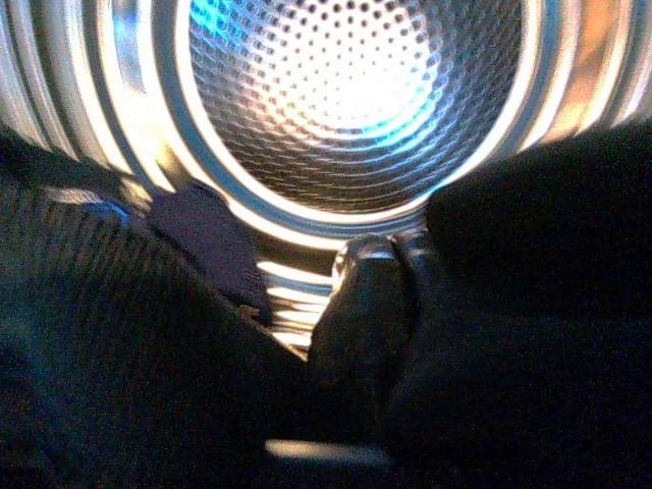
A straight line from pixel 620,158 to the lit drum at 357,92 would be 0.36 m long.
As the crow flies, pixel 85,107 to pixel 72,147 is 0.04 m.
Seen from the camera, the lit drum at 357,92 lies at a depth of 0.40 m.
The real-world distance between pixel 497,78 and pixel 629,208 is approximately 0.37 m.
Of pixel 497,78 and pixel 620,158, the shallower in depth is pixel 620,158.
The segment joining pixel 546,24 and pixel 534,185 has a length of 0.37 m.
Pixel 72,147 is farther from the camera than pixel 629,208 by 0.31 m.
